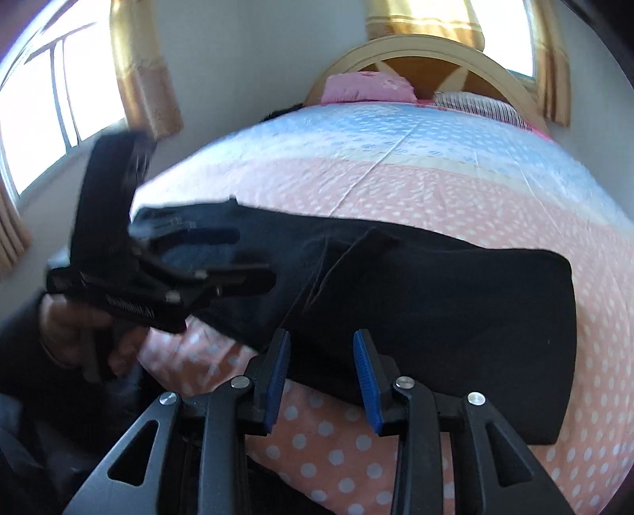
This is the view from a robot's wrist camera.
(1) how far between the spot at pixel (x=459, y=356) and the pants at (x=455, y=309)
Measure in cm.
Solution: 2.9cm
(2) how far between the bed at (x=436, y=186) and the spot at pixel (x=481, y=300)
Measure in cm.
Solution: 24.0cm
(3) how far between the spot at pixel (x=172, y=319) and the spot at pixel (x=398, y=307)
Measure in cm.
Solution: 12.9cm
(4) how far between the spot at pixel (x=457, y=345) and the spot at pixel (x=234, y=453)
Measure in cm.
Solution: 12.4cm
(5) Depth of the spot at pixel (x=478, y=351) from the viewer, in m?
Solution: 0.111m
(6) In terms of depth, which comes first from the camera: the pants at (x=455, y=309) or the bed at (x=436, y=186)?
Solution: the pants
